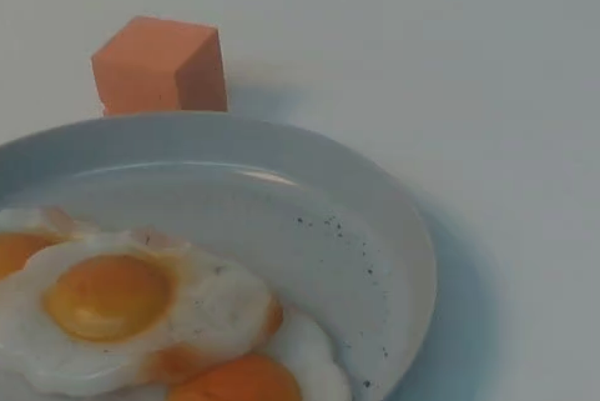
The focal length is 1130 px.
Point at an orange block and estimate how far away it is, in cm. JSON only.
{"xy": [160, 64], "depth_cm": 39.8}
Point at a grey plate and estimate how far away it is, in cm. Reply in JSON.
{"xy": [248, 185], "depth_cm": 39.2}
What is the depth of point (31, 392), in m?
0.327
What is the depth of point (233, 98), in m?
0.446
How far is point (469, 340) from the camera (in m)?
0.334
